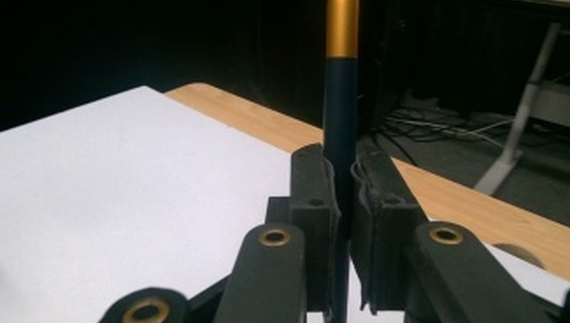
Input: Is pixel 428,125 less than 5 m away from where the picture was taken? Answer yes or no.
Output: yes
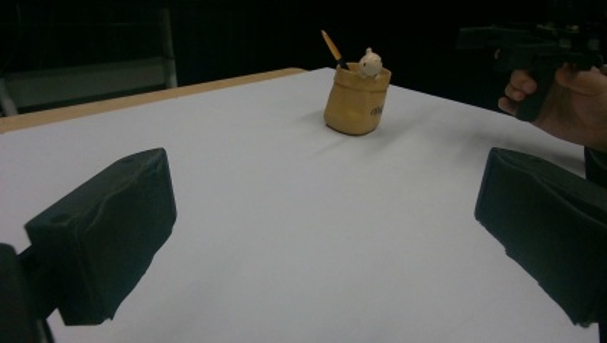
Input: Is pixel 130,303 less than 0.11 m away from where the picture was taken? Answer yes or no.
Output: no
